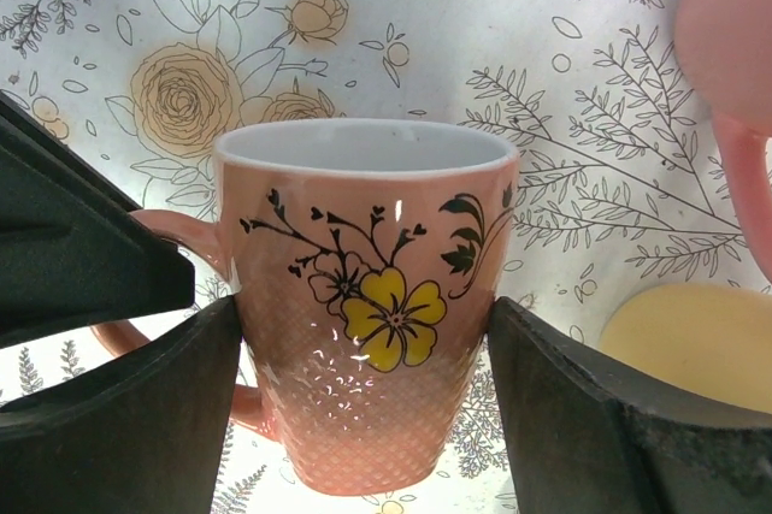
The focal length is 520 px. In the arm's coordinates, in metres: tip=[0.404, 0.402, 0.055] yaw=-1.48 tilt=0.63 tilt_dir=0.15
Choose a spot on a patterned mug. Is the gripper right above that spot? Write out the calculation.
Patterned mug: at (352, 243)
Spot straight below the gripper: (363, 307)
Gap right in the picture ≈ 0.001 m
Gap up in the picture ≈ 0.028 m
Picture right, in the arm's axes = (cos(yaw), sin(yaw)) = (cos(-1.48), sin(-1.48)) = (0.091, -0.996)
Picture up, in the arm's axes = (-sin(yaw), cos(yaw)) = (0.996, 0.091)
Move = gap right · picture right + gap up · picture up = 0.001 · (0.091, -0.996) + 0.028 · (0.996, 0.091) = (0.028, 0.002) m
Target = tip + move = (0.404, 0.402) + (0.028, 0.002) = (0.432, 0.404) m
Length of the move = √(0.028² + 0.002²) = 0.028 m
Lined up (within 0.02 m)? 0.028 ≥ 0.02, so no
